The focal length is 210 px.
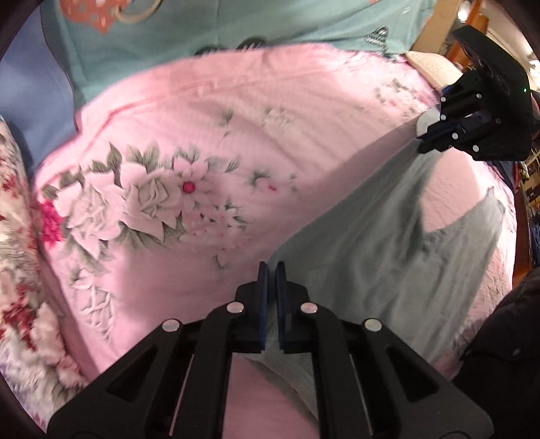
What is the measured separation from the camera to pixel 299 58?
1.056 ft

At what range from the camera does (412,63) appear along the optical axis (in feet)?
1.830

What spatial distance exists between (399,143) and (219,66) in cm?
33.1

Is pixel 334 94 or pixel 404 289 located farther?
pixel 334 94

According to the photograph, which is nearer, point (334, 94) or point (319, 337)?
point (319, 337)

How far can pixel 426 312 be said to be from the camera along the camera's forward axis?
16.9cm

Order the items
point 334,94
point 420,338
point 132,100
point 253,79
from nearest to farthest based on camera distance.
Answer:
point 420,338
point 132,100
point 253,79
point 334,94

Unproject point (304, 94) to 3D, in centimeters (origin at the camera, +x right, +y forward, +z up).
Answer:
(5.5, 29.4, 19.6)

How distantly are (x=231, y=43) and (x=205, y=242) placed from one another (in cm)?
34.2

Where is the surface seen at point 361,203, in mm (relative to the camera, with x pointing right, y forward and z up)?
(89, 188, 11)

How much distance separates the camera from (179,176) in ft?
0.666

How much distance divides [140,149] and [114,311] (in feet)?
0.604

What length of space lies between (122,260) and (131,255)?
0.012 meters

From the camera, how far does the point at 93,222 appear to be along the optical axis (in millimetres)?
163

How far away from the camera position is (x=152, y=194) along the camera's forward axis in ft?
0.624

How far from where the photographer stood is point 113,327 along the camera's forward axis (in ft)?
0.431

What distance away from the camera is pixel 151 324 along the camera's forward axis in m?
0.143

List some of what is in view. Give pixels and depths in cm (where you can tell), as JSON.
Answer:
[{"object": "pink flowered bedspread", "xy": [201, 134], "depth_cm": 22.8}, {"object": "fluffy red-and-white flowered blanket", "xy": [23, 270]}, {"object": "teal blanket", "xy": [201, 30]}]
